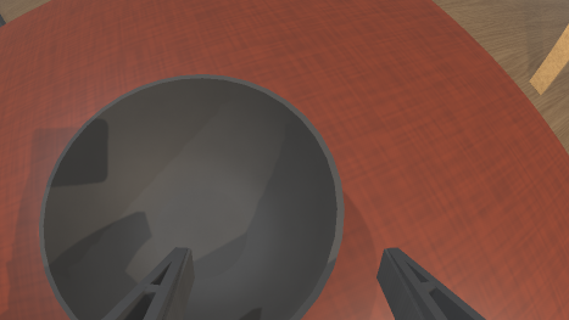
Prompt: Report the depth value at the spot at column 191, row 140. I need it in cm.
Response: Close to 18.0cm.

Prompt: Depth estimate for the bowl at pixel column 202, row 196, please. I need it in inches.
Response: That's 7.0in.

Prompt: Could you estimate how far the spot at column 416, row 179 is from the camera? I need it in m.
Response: About 0.195m.

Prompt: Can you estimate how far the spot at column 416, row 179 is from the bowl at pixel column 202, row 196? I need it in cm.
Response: roughly 13.7cm

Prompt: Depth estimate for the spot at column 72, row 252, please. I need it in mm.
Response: The depth is 123mm.

